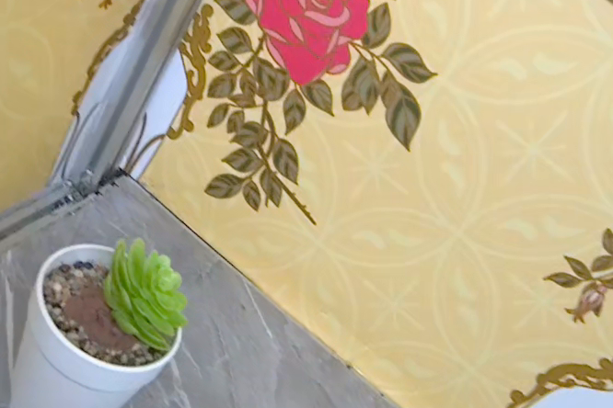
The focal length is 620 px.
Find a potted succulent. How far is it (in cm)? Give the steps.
Location: (106, 300)
Endpoints: (25, 322), (170, 358)
Span in pixels = √((170 - 25)² + (358 - 322)²) = 149 px
True span ≈ 8.9 cm
Distance = focal length · true span / span in pixels = 620 · 8.9 / 149 = 37.0 cm
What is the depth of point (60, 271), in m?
0.38
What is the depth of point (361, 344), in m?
0.62
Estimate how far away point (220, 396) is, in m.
0.49
